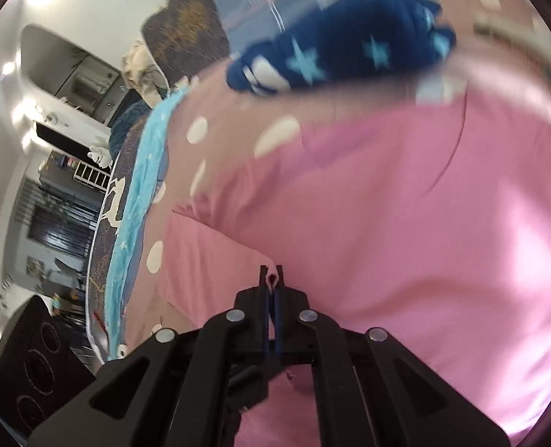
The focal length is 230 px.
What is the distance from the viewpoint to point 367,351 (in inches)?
2.62

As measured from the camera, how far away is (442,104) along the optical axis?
0.471ft

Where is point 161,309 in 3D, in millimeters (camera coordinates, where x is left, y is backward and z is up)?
(198, -337, -152)

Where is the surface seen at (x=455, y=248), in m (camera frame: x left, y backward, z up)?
(-0.126, -0.119, -0.019)

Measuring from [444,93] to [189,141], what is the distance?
0.535 m

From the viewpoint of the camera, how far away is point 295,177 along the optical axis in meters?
0.231

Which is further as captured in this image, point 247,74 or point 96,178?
point 96,178

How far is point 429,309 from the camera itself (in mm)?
118

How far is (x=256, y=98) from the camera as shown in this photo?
37.6 centimetres

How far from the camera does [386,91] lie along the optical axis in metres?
0.184

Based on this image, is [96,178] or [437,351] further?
[96,178]

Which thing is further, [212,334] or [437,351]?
[437,351]

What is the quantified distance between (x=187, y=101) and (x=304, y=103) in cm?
43.7

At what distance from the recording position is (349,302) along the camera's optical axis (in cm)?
15.7

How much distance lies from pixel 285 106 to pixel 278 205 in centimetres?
15.3

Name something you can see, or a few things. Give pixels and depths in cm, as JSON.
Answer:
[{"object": "turquoise blanket", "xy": [137, 186], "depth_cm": 57.7}]

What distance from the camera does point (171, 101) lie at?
58.3 cm

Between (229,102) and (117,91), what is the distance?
3.515m
